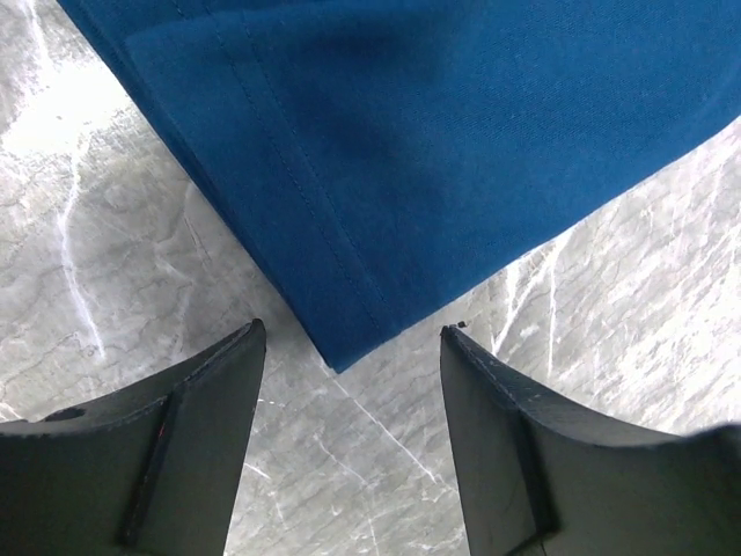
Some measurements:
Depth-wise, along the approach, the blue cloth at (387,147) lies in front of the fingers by 4.0cm.
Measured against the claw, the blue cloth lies right.
